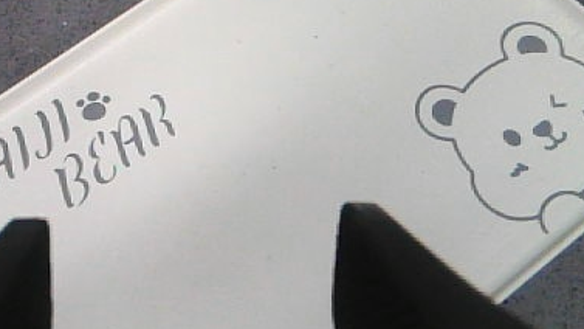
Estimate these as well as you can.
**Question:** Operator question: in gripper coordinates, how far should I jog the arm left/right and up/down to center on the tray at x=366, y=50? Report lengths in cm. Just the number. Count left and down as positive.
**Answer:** [-11.5, 9.3]

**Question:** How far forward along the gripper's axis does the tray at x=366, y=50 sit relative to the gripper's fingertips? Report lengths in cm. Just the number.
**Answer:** 34.1

